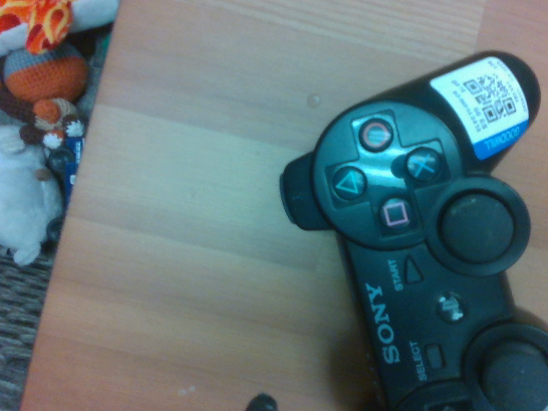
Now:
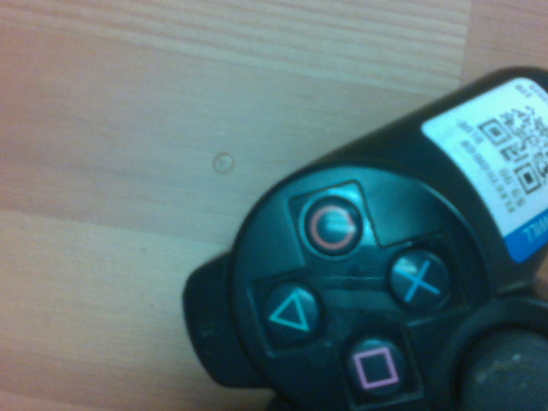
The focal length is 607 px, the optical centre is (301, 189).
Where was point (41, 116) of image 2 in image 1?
[200, 62]
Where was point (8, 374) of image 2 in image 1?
[166, 225]
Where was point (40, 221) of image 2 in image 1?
[194, 129]
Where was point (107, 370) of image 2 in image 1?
[230, 227]
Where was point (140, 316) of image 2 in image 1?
[253, 195]
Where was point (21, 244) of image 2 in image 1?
[181, 143]
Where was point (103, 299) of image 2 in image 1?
[230, 182]
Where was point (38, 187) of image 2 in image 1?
[195, 107]
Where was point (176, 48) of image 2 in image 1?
[289, 25]
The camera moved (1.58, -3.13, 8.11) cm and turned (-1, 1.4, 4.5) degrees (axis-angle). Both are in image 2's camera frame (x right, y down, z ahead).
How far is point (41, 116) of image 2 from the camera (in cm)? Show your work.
Match in image 1: (200, 62)
Lens distortion: small
Without the rotation = (200, 62) rotated by (1, -1.4, -4.5) degrees = (174, 59)
Parallax in x = 174 - 41 = 133 px
Pixels from centre = 174 - 301 = -127 px
Depth = (focal length * move right - pixels from centre * move ahead) / parallax = (607 * 1.58 - (-127) * 8.11) / 133 = (959.06 - (-1029.97)) / 133 = 1989.03 / 133 = 15.0 cm
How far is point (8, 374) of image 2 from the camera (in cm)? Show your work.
Match in image 1: (166, 225)
Lens distortion: small
Without the rotation = (166, 225) rotated by (1, -1.4, -4.5) degrees = (153, 226)
Parallax in y = 226 - 374 = -148 px
Pixels from centre = 226 - 189 = 37 px
Depth = (focal length * move down - pixels from centre * move ahead) / parallax = (607 * (-3.13) - 37 * 8.11) / (-148) = (-1899.91 - 300.07) / (-148) = -2199.98 / (-148) = 14.9 cm
